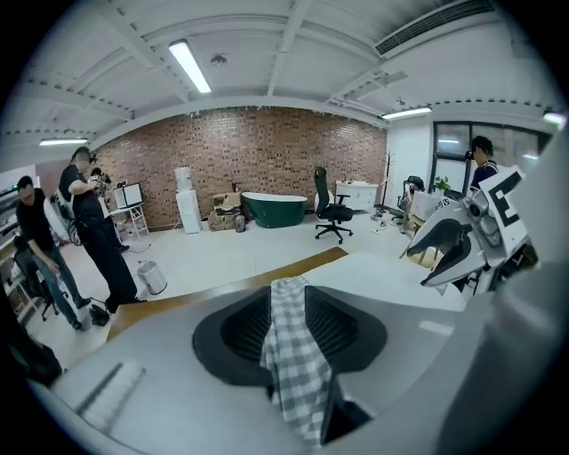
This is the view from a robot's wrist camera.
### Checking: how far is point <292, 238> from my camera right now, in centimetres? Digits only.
221.6

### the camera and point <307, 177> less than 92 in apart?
no

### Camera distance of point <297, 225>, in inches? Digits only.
107.0

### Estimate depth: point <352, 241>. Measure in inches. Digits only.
81.9

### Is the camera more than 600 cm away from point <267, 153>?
no

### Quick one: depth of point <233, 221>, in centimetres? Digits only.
251.9

